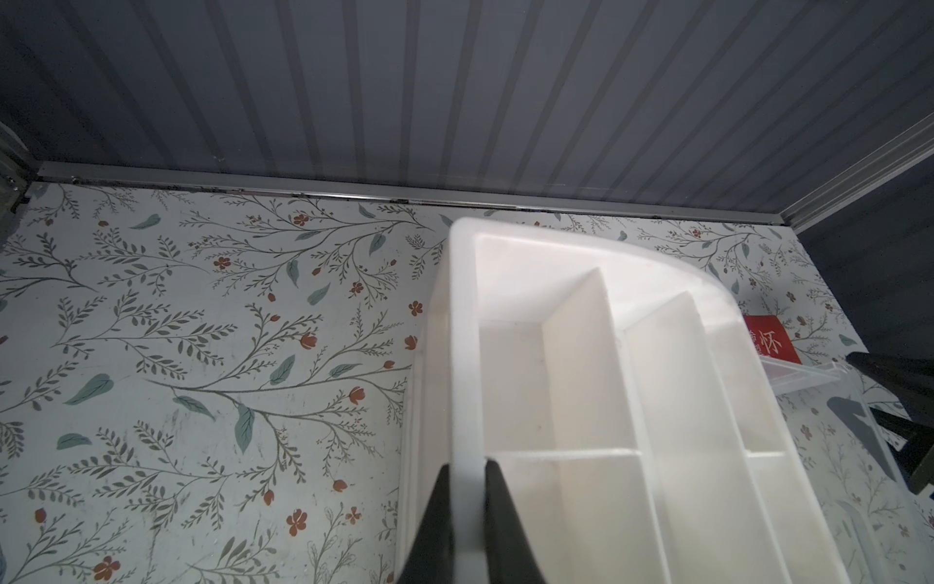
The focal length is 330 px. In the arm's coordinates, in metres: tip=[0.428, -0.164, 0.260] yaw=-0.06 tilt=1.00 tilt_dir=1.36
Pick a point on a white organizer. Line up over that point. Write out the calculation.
White organizer: at (540, 299)
Going straight down, the gripper lands at: (467, 474)
Gap right in the picture: about 0.048 m
Gap up in the picture: about 0.078 m
Picture right, in the arm's axes = (cos(yaw), sin(yaw)) = (cos(-0.06), sin(-0.06)) = (0.998, -0.060)
Picture up, in the arm's axes = (-sin(yaw), cos(yaw)) = (0.060, 0.998)
Move = gap right * picture right + gap up * picture up = 0.048 * (0.998, -0.060) + 0.078 * (0.060, 0.998) = (0.053, 0.075) m
New position = tip + move = (0.428, -0.164) + (0.053, 0.075) = (0.481, -0.089) m
Distance to move = sqrt(0.053^2 + 0.075^2) = 0.092 m
Lined up before the move (within 0.02 m)? 0.092 >= 0.02, so no
